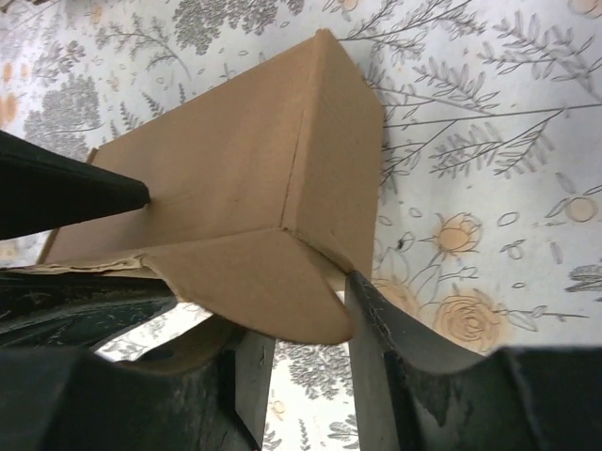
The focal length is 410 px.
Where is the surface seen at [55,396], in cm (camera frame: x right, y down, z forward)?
(-1.9, 1.3, 3.2)

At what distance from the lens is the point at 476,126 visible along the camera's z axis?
6.69 inches

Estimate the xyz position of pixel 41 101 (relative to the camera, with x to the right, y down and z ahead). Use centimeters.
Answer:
(-25.5, -12.3, 40.7)

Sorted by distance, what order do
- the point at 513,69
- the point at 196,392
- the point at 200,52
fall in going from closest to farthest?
1. the point at 196,392
2. the point at 513,69
3. the point at 200,52

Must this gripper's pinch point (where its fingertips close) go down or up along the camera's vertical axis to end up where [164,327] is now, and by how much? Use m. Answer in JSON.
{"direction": "down", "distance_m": 0.056}

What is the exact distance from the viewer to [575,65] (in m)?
0.148

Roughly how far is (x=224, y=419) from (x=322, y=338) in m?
0.046

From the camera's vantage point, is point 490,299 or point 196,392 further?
point 490,299

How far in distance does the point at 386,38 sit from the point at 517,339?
148 mm

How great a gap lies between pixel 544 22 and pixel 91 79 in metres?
0.339

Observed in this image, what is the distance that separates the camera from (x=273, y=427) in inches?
9.55

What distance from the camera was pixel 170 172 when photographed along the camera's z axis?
187 mm

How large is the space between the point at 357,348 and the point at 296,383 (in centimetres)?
13.7

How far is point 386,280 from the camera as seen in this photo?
196mm

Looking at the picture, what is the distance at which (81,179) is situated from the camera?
0.158 m

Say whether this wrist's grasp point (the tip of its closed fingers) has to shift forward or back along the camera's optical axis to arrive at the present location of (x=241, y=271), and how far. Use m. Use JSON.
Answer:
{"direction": "back", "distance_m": 0.045}

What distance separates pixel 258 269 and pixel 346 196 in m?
0.057

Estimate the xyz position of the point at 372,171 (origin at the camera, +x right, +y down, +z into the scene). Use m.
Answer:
(0.031, -0.023, 0.173)

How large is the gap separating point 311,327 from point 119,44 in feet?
1.020

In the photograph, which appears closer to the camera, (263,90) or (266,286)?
(266,286)

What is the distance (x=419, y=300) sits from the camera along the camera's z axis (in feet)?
0.615

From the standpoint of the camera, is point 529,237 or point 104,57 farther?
point 104,57

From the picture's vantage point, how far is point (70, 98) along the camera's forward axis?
0.373m

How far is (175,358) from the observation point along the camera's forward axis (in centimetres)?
7.2

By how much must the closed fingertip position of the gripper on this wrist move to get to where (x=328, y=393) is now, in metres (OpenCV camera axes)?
(0.011, 0.071, 0.069)

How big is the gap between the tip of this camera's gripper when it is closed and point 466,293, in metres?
0.073

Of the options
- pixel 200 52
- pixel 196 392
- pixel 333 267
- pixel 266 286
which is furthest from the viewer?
pixel 200 52
